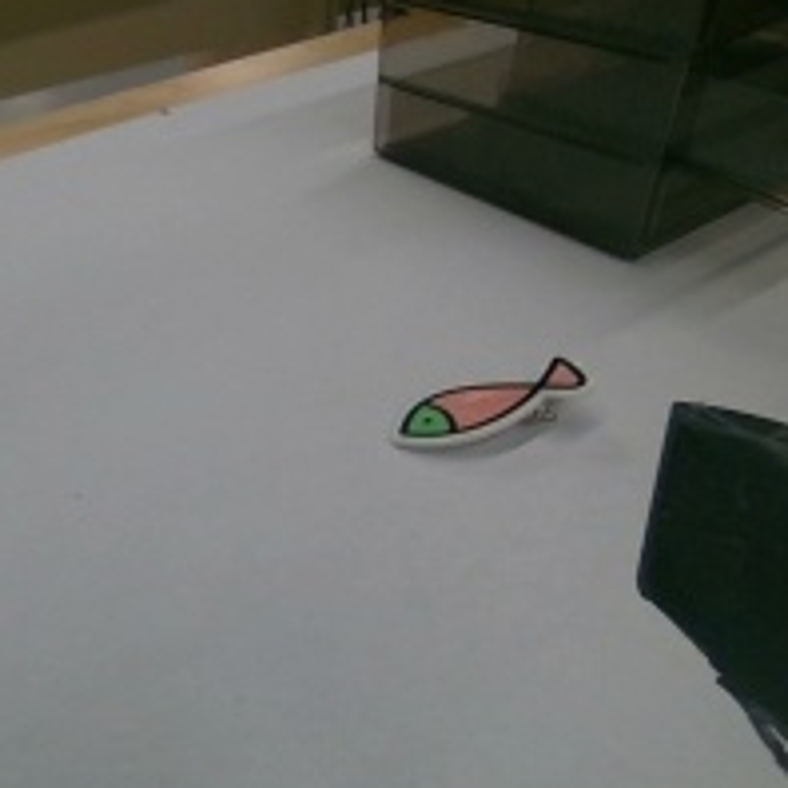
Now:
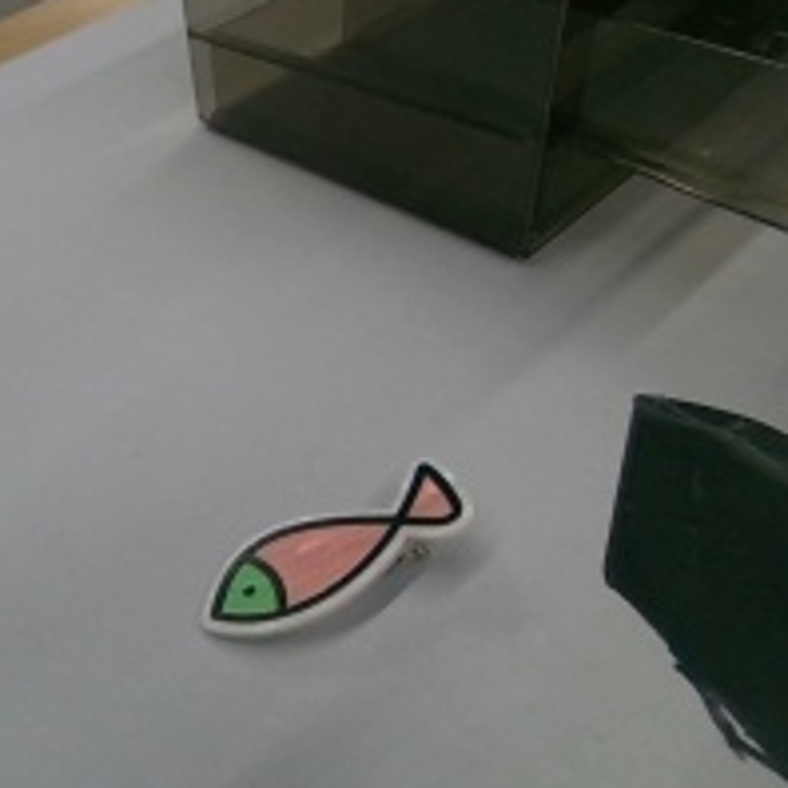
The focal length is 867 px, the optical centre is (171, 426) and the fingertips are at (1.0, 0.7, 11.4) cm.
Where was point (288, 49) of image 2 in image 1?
[462, 96]
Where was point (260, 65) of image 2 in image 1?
[434, 106]
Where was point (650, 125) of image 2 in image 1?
[749, 162]
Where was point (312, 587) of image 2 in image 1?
[474, 418]
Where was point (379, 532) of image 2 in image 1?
[524, 392]
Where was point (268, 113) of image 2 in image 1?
[432, 146]
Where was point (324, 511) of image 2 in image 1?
[482, 380]
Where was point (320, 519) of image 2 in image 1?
[480, 384]
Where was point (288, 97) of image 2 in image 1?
[451, 134]
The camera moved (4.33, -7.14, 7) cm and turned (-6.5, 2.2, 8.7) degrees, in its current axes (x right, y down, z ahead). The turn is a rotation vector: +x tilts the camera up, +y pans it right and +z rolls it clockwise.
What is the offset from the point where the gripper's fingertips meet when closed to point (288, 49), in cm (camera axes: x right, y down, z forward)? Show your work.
Same point in image 1: (462, 96)
Lens distortion: small
Without the rotation = (462, 96) rotated by (6.5, -2.2, -8.7) degrees = (377, -58)
Parallax in y = -58 - 49 = -107 px
Pixels from centre = -58 - 426 = -484 px
Depth = (focal length * move down - pixels from centre * move ahead) / parallax = (867 * (-7.14) - (-484) * 7) / (-107) = (-6190.38 - (-3388)) / (-107) = -2802.38 / (-107) = 26.2 cm
Right of the camera = (x - centre x) * depth / focal length = (288 - 171) * 26.2 / 867 = 3.5 cm
Down from the camera = (y - centre y) * depth / focal length = (49 - 426) * 26.2 / 867 = -11.4 cm
From the fingertips = (right, down, depth) - fingertips = (3.5, -11.4, 26.2) - (1.0, 0.7, 11.4) = (2.5, -12.1, 14.8) cm
Between the fingers? no
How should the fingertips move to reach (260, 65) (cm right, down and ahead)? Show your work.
Same point in image 1: (434, 106)
Lens distortion: small
Without the rotation = (434, 106) rotated by (6.5, -2.2, -8.7) degrees = (350, -43)
Parallax in y = -43 - 65 = -108 px
Pixels from centre = -43 - 426 = -469 px
Depth = (focal length * move down - pixels from centre * move ahead) / parallax = (867 * (-7.14) - (-469) * 7) / (-108) = (-6190.38 - (-3283)) / (-108) = -2907.38 / (-108) = 26.9 cm
Right of the camera = (x - centre x) * depth / focal length = (260 - 171) * 26.9 / 867 = 2.8 cm
Down from the camera = (y - centre y) * depth / focal length = (65 - 426) * 26.9 / 867 = -11.2 cm
From the fingertips = (right, down, depth) - fingertips = (2.8, -11.2, 26.9) - (1.0, 0.7, 11.4) = (1.8, -11.9, 15.5) cm
Between the fingers? no
